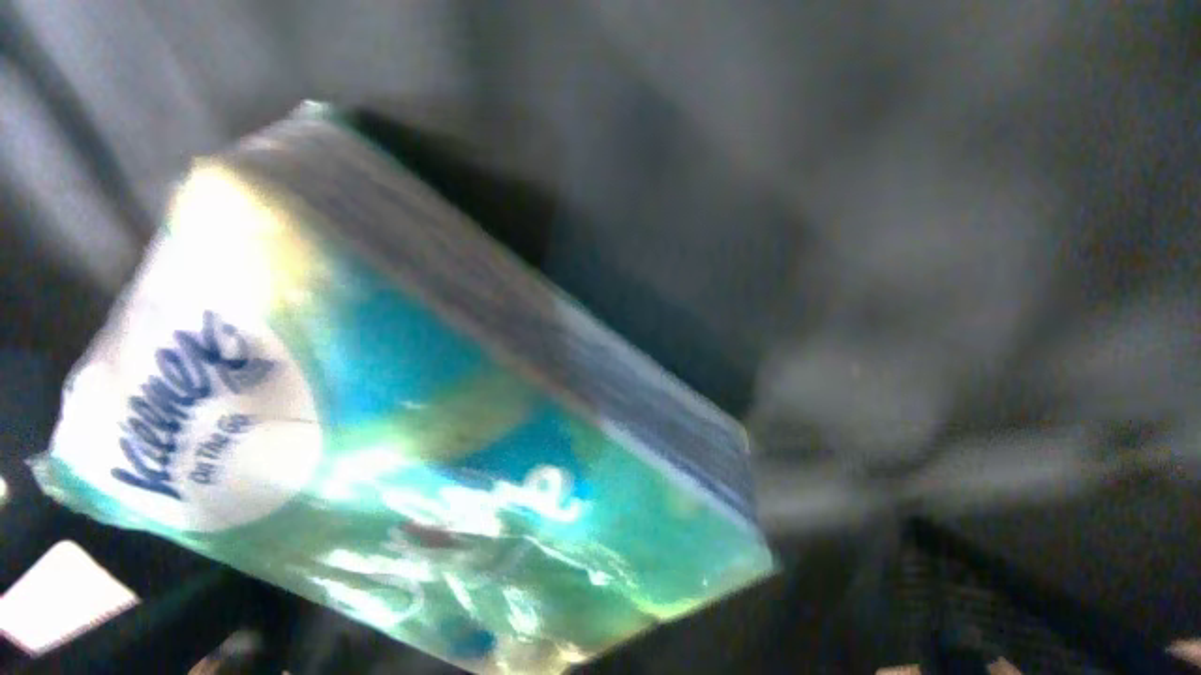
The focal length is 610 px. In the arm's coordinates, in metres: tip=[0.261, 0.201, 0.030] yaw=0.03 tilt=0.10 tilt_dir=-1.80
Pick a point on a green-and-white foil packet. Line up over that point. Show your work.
Green-and-white foil packet: pixel (361, 413)
Spot straight below the gripper: (597, 554)
Error right in the picture ≈ -0.024 m
Error up in the picture ≈ 0.040 m
Picture right, in the arm's axes = (cos(yaw), sin(yaw)) = (cos(0.03), sin(0.03)) = (1.000, 0.030)
Picture up, in the arm's axes = (-sin(yaw), cos(yaw)) = (-0.030, 1.000)
Move = error right × picture right + error up × picture up = -0.024 × (1.000, 0.030) + 0.040 × (-0.030, 1.000) = (-0.025, 0.039) m
New position = tip + move = (0.261, 0.201) + (-0.025, 0.039) = (0.236, 0.240) m
Distance to move = √((-0.025)² + 0.039²) = 0.046 m
Already lined up (within 0.02 m)? 0.046 ≥ 0.02, so no
